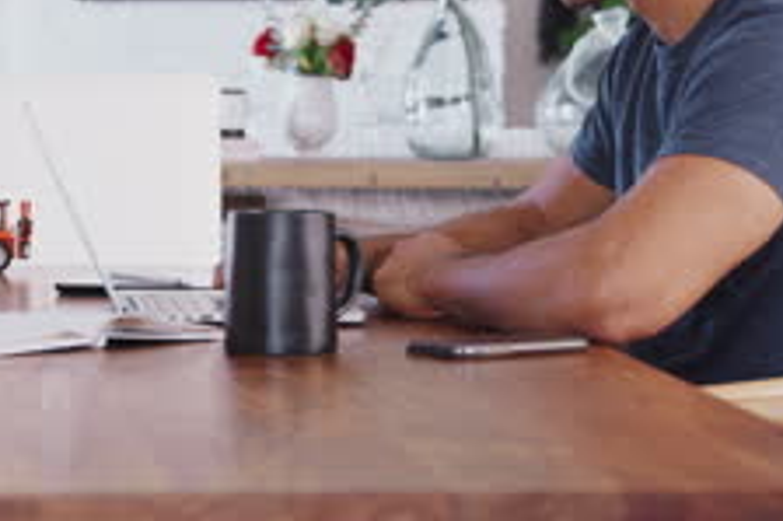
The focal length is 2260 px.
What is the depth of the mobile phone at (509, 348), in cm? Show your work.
Edges: (406, 350), (588, 348)
Real size parallel to the image plane ≈ 13.8 cm
Apparent size = √((588 - 406)² + (350 - 348)²) = 182 px
Distance from the camera = focal length × real size / apparent size = 2260 × 13.8 / 182 = 171.4 cm
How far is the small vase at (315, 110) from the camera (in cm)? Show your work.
Edges: (311, 76), (311, 153)
Real size parallel to the image plane ≈ 15.5 cm
Apparent size = 153 - 76 = 77 px
Distance from the camera = focal length × real size / apparent size = 2260 × 15.5 / 77 = 454.9 cm
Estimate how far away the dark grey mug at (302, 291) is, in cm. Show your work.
Edges: (292, 208), (292, 356)
Real size parallel to the image plane ≈ 11.4 cm
Apparent size = 356 - 208 = 148 px
Distance from the camera = focal length × real size / apparent size = 2260 × 11.4 / 148 = 174.1 cm
